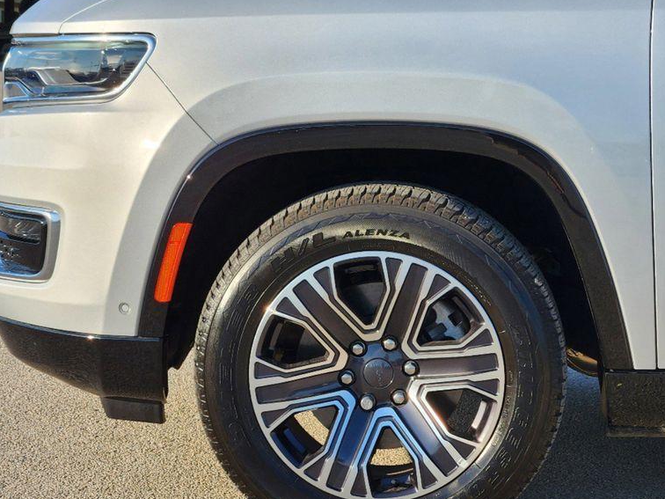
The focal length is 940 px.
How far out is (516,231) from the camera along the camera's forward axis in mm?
2763

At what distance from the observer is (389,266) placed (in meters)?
2.33

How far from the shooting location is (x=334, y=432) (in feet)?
7.85

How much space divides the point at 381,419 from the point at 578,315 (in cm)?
66

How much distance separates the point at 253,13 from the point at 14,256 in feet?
2.96

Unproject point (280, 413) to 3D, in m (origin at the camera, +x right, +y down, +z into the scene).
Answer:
(-0.13, 0.42, 2.41)

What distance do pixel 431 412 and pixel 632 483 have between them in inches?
34.7

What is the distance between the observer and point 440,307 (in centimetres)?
240

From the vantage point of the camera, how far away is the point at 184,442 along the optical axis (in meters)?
3.11

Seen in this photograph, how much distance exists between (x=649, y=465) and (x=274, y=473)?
132 cm

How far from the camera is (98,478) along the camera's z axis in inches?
111

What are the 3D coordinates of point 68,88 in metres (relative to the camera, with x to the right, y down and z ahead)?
(-0.66, -0.41, 2.39)

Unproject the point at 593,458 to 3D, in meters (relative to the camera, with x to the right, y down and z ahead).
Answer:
(0.85, 0.68, 3.03)

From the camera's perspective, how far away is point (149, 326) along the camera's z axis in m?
2.39

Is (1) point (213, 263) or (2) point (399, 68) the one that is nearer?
(2) point (399, 68)

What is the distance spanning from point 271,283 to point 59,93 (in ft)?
2.37

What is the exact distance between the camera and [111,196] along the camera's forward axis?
91.2 inches

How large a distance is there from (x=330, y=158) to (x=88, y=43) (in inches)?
26.8

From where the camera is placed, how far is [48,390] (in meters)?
3.58
